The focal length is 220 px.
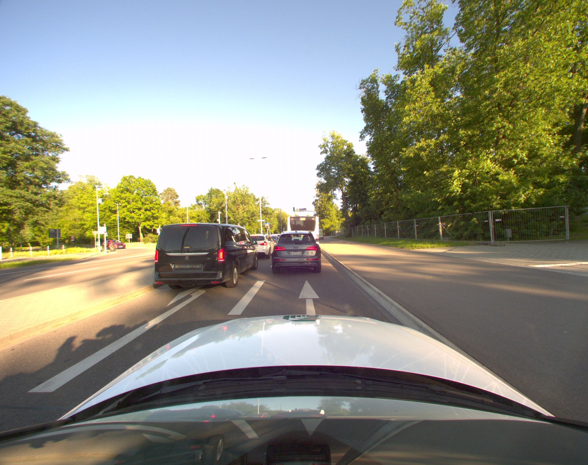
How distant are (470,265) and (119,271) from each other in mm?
14063

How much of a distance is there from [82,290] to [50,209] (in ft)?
107

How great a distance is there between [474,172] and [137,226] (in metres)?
82.4

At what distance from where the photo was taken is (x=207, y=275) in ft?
18.1

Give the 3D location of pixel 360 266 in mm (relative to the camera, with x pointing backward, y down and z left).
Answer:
(-8457, 1328, -2411)

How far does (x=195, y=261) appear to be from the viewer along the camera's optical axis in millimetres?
5552

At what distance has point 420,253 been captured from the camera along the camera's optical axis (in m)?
11.5

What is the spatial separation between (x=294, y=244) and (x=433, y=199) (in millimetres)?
14237

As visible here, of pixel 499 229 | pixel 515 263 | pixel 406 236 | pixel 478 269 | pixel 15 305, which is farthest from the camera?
pixel 406 236

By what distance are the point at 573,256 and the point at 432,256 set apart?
417 centimetres

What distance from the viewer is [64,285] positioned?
7.01 m

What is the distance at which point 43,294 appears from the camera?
5.43 m

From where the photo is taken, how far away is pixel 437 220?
18050mm

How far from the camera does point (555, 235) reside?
50.8 feet

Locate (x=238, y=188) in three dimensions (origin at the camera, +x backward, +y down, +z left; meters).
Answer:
(-69.04, -13.23, 18.87)

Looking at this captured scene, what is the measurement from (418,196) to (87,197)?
9278cm

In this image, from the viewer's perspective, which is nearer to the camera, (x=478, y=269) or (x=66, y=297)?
(x=66, y=297)

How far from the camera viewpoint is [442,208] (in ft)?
61.4

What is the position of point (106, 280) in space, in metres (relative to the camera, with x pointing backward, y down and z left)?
(-7.01, 1.55, 6.09)

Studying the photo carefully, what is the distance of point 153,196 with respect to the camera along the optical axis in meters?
69.8

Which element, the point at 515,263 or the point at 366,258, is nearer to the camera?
the point at 515,263

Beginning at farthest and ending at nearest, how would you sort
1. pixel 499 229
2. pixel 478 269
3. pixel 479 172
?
pixel 479 172 → pixel 499 229 → pixel 478 269

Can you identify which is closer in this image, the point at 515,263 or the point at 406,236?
the point at 515,263
